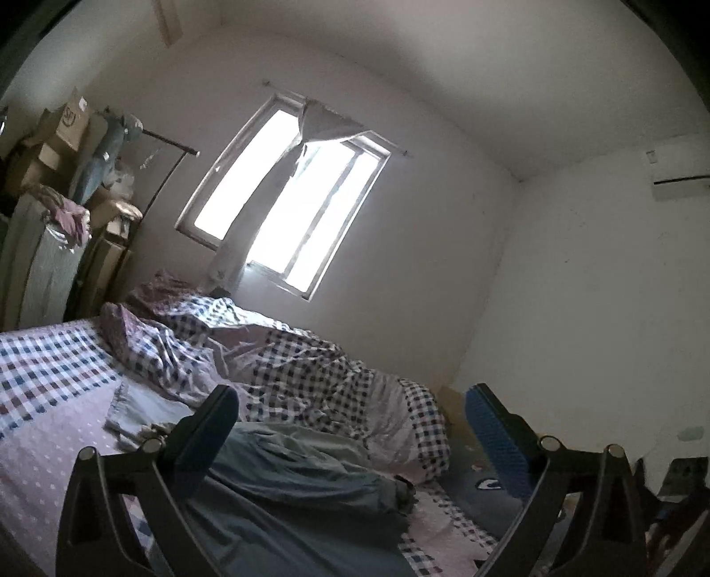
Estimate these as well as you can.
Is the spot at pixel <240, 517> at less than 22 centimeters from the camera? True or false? False.
